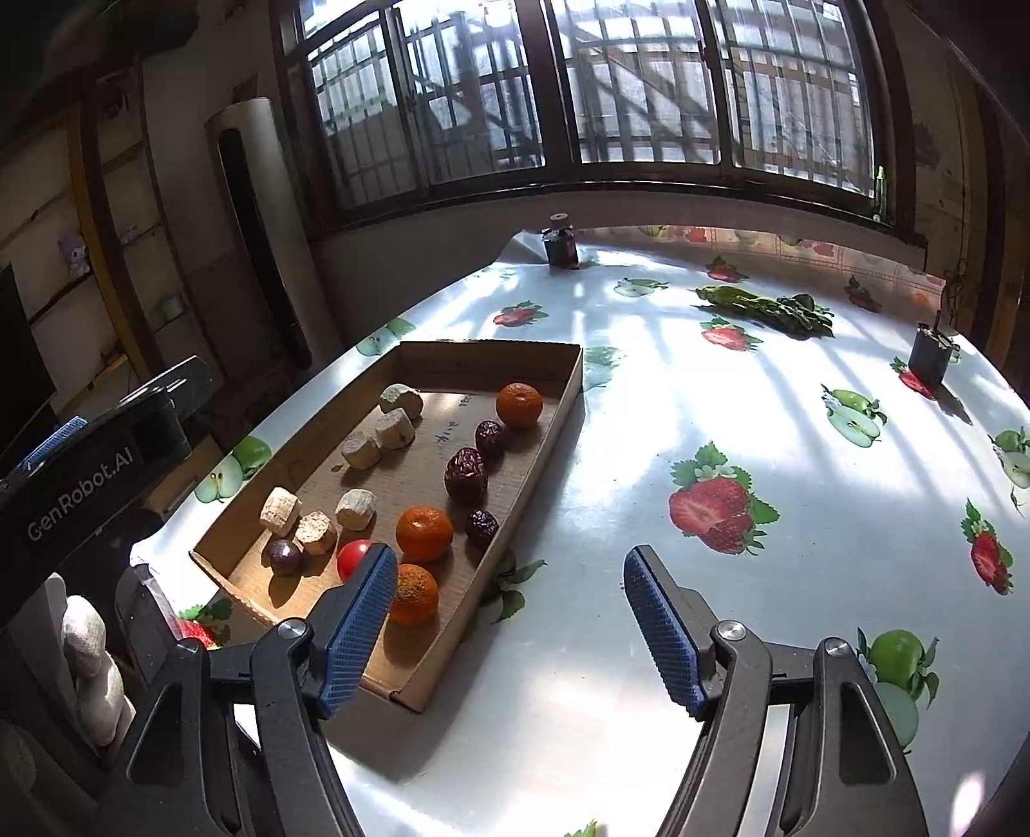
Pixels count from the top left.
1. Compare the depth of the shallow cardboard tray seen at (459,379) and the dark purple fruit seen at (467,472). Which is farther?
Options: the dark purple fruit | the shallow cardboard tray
the shallow cardboard tray
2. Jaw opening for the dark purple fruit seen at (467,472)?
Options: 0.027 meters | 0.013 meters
0.027 meters
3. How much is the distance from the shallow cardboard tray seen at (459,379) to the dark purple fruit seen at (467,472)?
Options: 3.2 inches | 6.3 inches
6.3 inches
